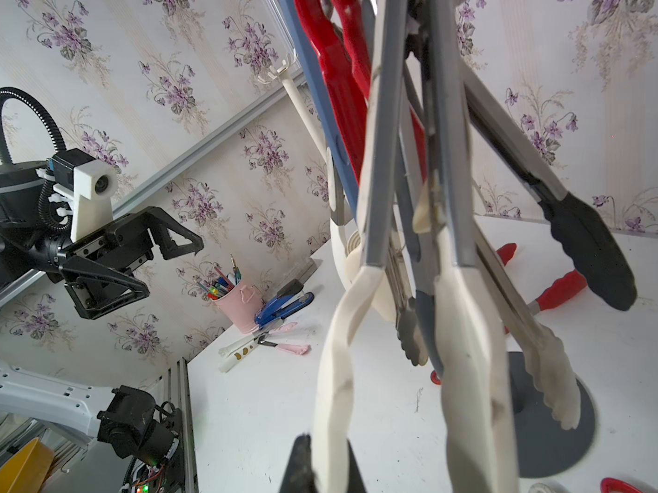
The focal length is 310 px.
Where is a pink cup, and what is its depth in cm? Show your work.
Position in the image: (239, 305)
Edge pixels: (230, 319), (259, 293)
Apparent size = sqrt((259 - 230)^2 + (319 - 293)^2) = 39 px
Physical size: about 9.2 cm
Depth = focal length * physical size / apparent size = 310 * 9.2 / 39 = 73.1 cm
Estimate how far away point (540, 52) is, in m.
0.450
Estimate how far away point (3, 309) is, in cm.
70.7
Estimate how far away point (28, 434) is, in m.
1.044
